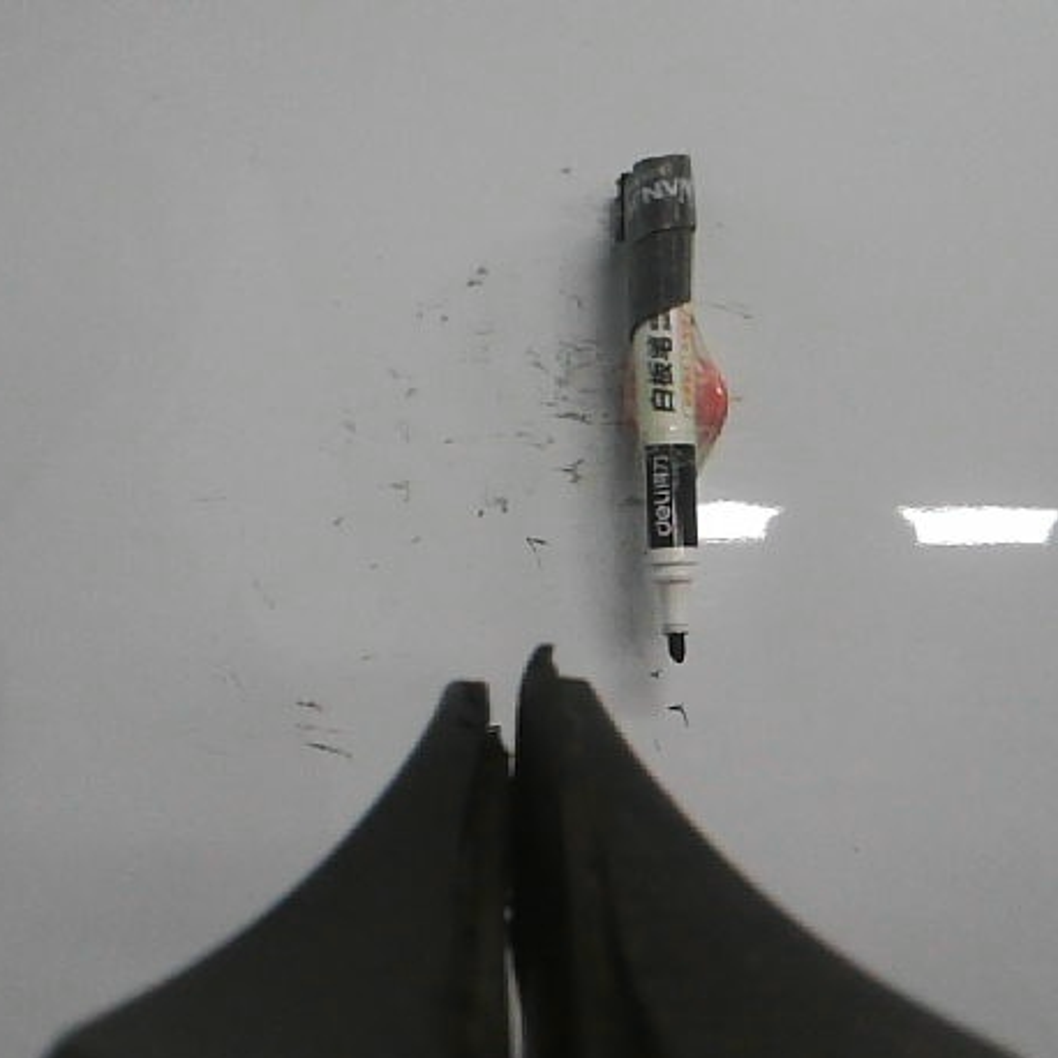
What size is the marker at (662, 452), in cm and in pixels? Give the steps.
Actual size ≈ 13.5 cm
Opposite edges: (654, 158), (668, 650)
Size in pixels = √((668 - 654)² + (650 - 158)²) = 492 px
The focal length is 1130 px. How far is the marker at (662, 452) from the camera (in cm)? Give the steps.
Distance from the camera = focal length · actual size / size in pixels = 1130 · 13.5 / 492 = 31.0 cm
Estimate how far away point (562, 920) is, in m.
0.084
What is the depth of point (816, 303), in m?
0.331
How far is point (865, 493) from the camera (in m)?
0.326
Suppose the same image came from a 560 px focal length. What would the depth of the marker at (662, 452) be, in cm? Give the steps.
Distance from the camera = focal length · actual size / size in pixels = 560 · 13.5 / 492 = 15.4 cm
